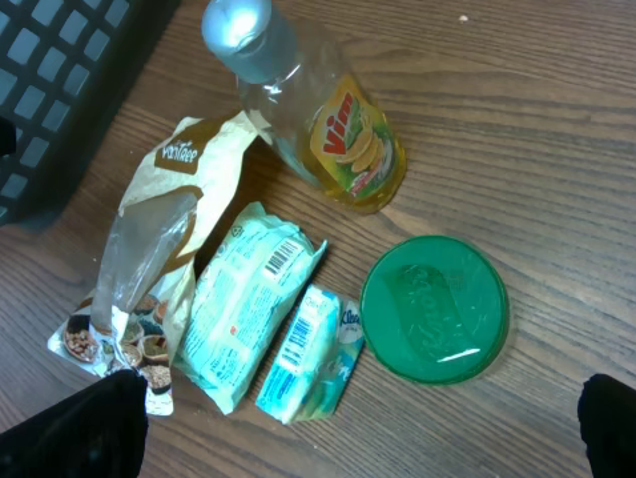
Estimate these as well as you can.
Turned a quarter turn counterclockwise, would the small oil bottle at (314, 113) sit above the green-lidded jar in the picture?
=> no
Which way would a fan aimed from the small oil bottle at (314, 113) at the green-lidded jar push the air, left or right as seen by the camera?
=> right
Sorting detections by x descending, would the tan snack bag at (119, 333) come before or after an object sitting exactly at the image centre?
=> after
After mirroring the image top-to-bottom, which would appear higher, the green-lidded jar or the small oil bottle at (314, 113)?
=> the green-lidded jar
Suppose the tan snack bag at (119, 333) gets nudged to the right in the picture; would it end up more centred?
=> yes
